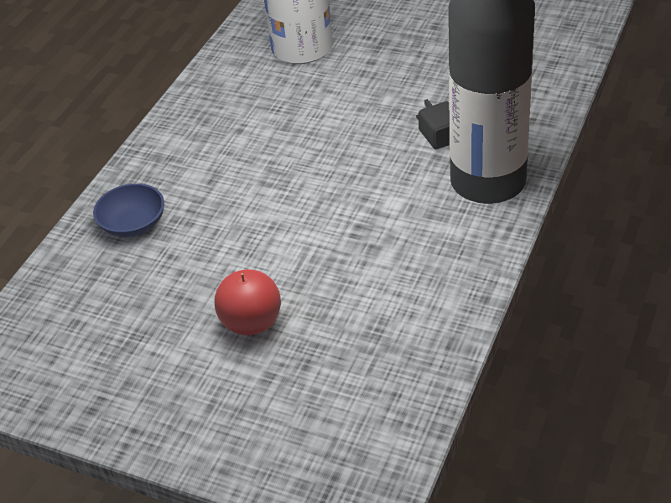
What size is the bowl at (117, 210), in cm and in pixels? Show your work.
Real size ≈ 7.9 cm
Endpoints: (93, 210), (163, 210)
Apparent size = 163 - 93 = 70 px
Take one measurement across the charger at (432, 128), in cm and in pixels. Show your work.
Real size ≈ 5.2 cm
Endpoints: (432, 106), (432, 147)
Apparent size = 147 - 106 = 41 px
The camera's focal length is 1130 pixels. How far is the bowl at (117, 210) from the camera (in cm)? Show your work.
Depth = focal length × real size / apparent size = 1130 × 7.9 / 70 = 127.5 cm
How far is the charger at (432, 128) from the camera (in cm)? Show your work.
Depth = focal length × real size / apparent size = 1130 × 5.2 / 41 = 143.3 cm
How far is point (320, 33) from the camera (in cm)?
147.8
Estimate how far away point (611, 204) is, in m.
2.195
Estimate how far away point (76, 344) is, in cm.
118.1
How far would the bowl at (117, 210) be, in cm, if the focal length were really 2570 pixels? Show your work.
Depth = focal length × real size / apparent size = 2570 × 7.9 / 70 = 290.0 cm
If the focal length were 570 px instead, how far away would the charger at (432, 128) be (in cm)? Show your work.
Depth = focal length × real size / apparent size = 570 × 5.2 / 41 = 72.3 cm
